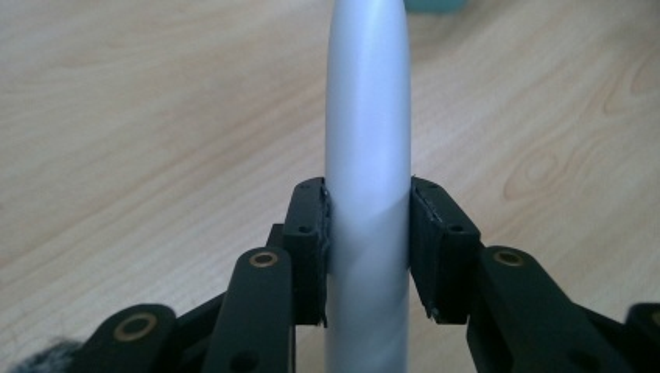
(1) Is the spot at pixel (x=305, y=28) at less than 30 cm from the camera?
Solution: yes
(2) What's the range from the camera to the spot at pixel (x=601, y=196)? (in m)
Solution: 0.200 m
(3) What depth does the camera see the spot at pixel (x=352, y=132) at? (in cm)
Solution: 9.1 cm
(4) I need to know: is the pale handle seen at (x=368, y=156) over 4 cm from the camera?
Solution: yes
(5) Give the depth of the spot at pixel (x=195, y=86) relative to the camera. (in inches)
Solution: 8.5 in
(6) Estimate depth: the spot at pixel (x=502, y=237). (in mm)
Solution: 190 mm
